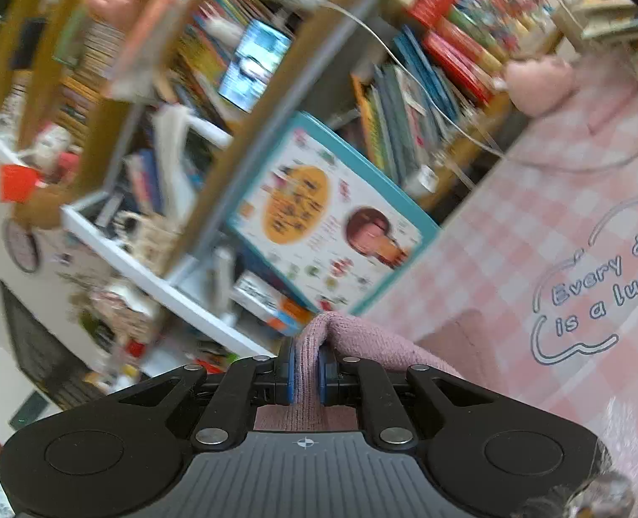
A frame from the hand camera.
From the lens, the picture book at (326, 225) is about 49 cm away.
In this photo, of the spot at pixel (389, 91) and the worktop at (502, 249), the more distant one is the spot at pixel (389, 91).
The spot at pixel (57, 344) sits 126 cm from the camera.
The estimated depth of the spot at pixel (42, 367) from the camera is 144 cm.
The spot at pixel (568, 304) lies at roughly 17 cm from the camera.
The distance from the camera to the spot at pixel (263, 30) is 37 cm.
The spot at pixel (227, 108) sits 49 cm from the camera.
The distance separating the spot at pixel (57, 344) and the spot at pixel (263, 30) is roughly 182 cm.
